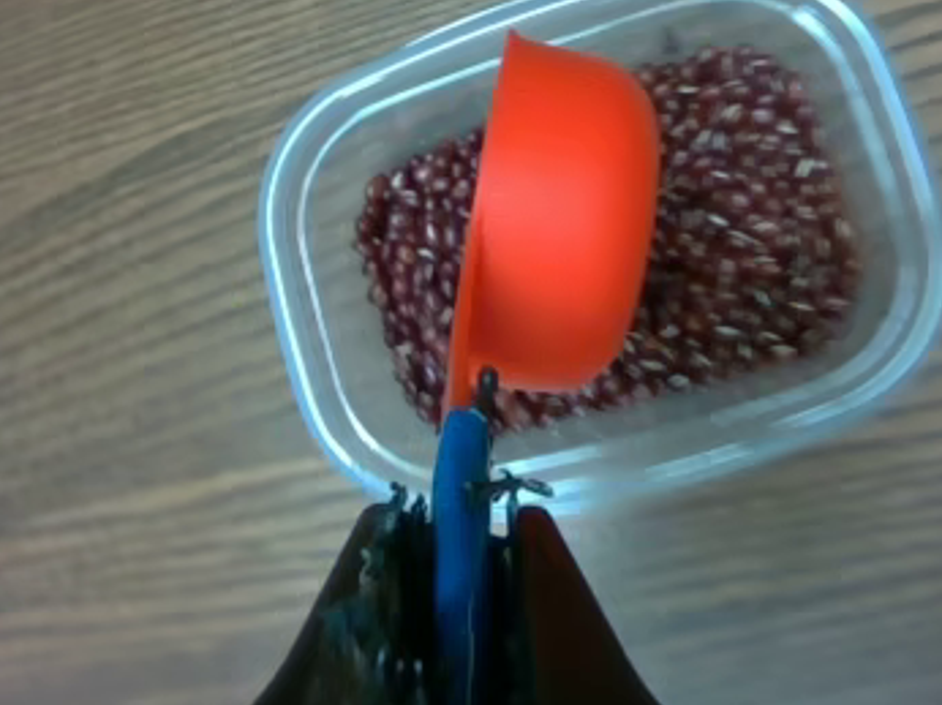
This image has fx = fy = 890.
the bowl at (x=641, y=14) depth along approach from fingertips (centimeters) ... 15.0
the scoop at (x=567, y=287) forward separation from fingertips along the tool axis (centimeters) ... 5.5
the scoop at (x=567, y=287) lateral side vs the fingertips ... right
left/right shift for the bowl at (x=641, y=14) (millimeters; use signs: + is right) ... +37
